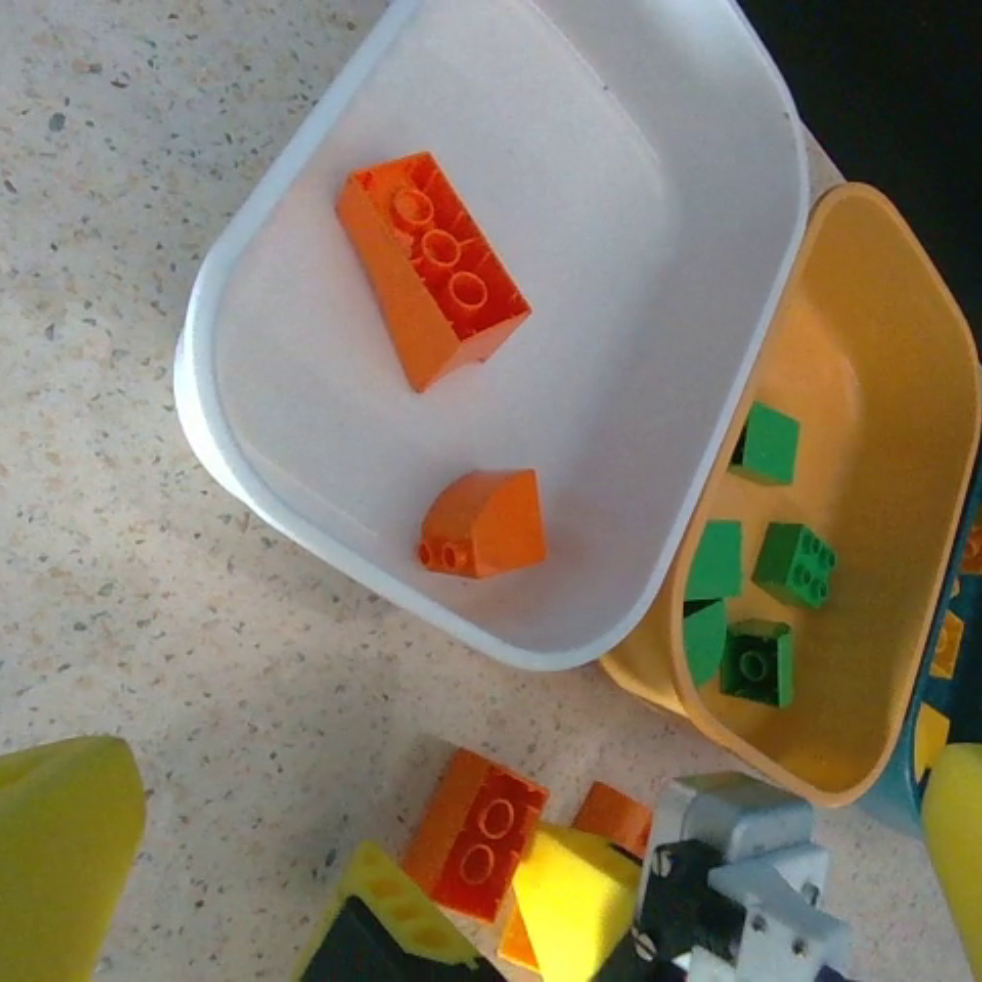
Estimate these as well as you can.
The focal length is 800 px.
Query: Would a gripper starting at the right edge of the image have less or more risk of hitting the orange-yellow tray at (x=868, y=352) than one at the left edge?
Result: more
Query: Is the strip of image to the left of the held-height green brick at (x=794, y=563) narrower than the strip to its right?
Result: no
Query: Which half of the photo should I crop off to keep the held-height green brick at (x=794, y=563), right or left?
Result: left
